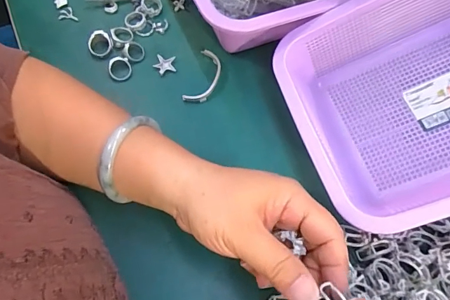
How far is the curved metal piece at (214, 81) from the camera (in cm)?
39.4
